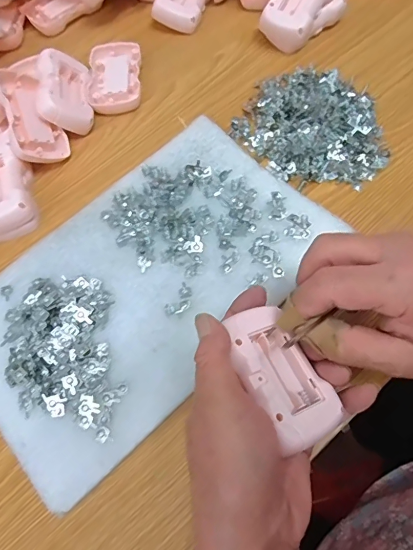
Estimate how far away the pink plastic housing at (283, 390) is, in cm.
24.9
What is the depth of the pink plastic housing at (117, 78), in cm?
43.6
